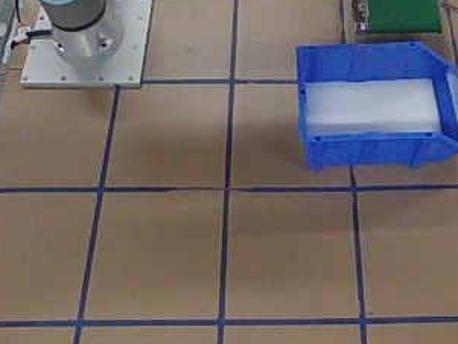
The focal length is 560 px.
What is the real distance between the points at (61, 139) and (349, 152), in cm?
57.0
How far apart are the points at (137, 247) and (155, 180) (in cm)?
13.0
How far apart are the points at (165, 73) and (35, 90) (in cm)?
26.9
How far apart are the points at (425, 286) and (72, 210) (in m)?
0.654
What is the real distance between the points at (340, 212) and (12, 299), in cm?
59.0
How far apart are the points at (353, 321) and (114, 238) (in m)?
0.449
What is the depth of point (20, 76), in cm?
118.3
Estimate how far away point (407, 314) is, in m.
0.951
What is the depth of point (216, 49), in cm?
122.5
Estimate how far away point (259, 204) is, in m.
1.049
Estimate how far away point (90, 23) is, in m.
1.123
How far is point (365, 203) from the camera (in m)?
1.050
